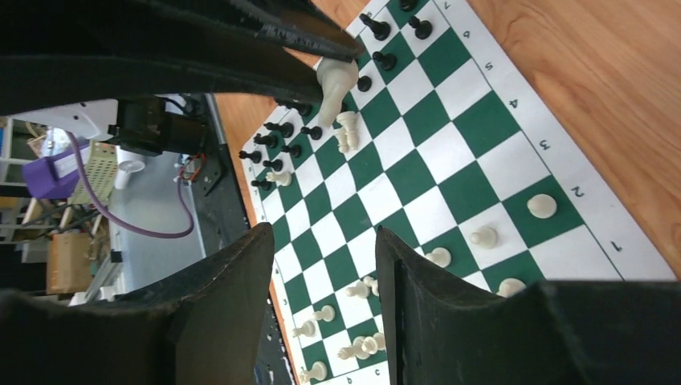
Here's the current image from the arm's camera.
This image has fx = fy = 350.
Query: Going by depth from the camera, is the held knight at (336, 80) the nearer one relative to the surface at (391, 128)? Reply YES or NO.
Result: YES
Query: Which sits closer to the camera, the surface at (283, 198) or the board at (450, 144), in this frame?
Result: the board at (450, 144)
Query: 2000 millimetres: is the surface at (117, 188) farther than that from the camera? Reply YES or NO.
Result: NO
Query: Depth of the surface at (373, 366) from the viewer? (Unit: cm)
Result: 31.0 centimetres
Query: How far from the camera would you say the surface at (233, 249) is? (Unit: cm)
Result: 11.2 centimetres
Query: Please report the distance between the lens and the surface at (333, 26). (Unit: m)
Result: 0.141 metres
